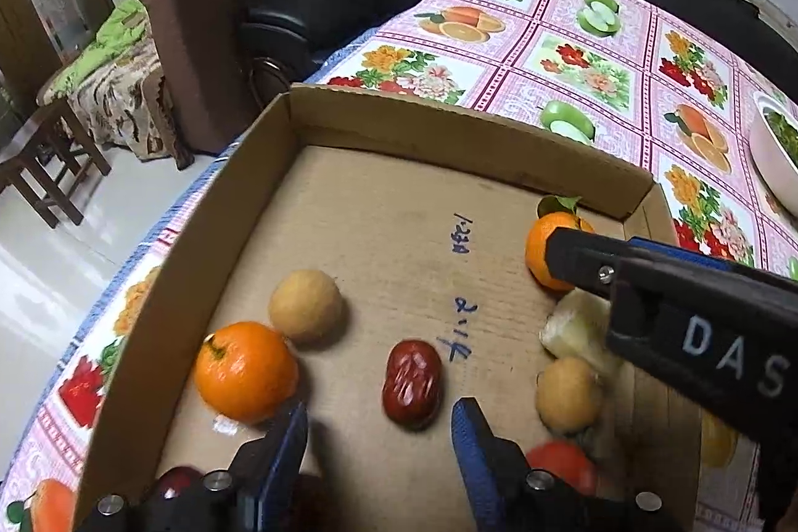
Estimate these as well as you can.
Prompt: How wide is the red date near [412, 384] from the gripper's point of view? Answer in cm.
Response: 1.9 centimeters

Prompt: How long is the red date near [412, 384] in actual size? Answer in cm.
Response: 3.0 centimeters

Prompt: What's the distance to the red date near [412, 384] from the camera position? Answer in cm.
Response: 12.4 centimeters

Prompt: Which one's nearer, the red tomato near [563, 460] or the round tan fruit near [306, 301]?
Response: the red tomato

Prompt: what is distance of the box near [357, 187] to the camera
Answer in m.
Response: 0.184 meters

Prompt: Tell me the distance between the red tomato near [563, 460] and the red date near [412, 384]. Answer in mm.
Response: 56 millimeters

